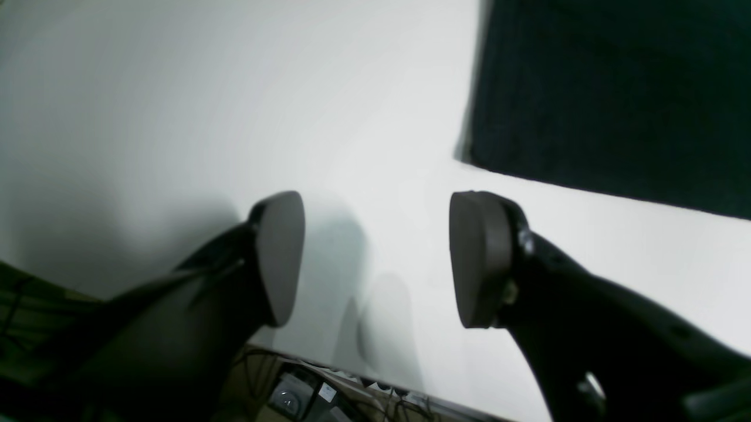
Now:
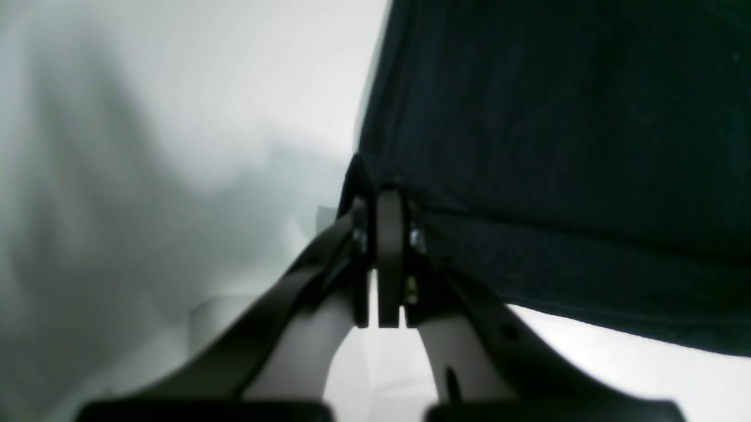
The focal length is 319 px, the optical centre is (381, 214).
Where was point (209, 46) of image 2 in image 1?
out of view
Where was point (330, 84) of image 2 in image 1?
out of view
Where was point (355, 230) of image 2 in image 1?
on the gripper
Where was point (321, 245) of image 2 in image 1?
on the gripper
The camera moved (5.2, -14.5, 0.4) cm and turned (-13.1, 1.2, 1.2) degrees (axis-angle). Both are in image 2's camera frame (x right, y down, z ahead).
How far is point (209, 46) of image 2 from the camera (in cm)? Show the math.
In image 1: out of view, so can't triangulate
Depth by eye ≈ 18.7 cm
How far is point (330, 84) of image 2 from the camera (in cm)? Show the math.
In image 1: out of view, so can't triangulate
Depth by eye ≈ 17.9 cm
